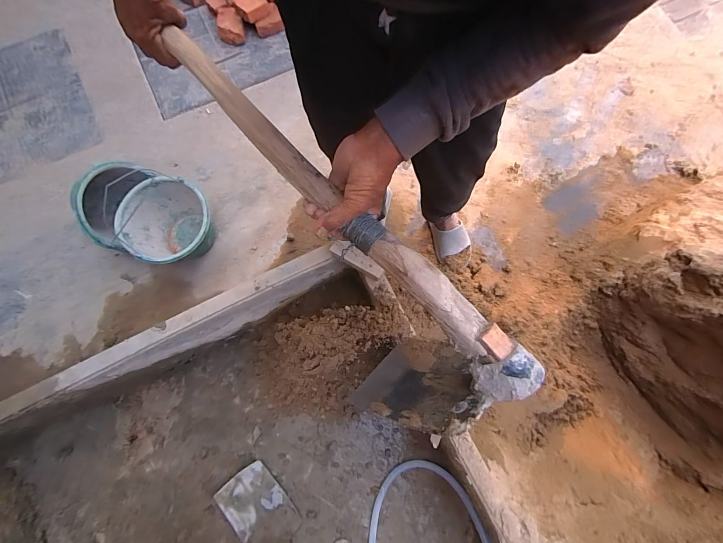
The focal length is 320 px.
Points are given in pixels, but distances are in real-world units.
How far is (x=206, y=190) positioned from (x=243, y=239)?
0.23 m

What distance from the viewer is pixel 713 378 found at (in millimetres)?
711

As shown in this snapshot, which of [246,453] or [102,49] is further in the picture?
[102,49]

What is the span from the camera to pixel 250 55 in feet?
4.14

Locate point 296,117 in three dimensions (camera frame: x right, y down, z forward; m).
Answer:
(-0.242, -0.577, 1.195)

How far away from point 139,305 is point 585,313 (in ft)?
4.65

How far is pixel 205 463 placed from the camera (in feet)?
3.10

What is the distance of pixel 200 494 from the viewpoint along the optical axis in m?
0.93

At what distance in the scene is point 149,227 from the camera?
1.04m

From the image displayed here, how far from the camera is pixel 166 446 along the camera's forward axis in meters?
0.96

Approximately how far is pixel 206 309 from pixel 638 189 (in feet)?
4.73

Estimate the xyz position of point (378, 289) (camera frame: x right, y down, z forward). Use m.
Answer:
(0.040, 0.042, 0.759)

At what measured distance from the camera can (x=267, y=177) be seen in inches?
44.87

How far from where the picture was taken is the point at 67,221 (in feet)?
3.69

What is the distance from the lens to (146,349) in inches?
28.91

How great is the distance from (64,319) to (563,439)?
1.58 metres

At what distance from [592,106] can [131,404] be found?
1.89 meters

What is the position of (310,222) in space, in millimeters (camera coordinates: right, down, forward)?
(-180, -173, 1124)

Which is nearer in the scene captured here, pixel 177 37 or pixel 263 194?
pixel 177 37

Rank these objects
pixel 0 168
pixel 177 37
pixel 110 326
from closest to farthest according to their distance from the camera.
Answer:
pixel 177 37, pixel 110 326, pixel 0 168

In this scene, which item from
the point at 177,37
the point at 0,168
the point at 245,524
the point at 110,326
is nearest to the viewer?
the point at 177,37

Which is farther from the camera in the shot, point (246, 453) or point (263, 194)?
point (263, 194)

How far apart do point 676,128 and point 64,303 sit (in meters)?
2.24
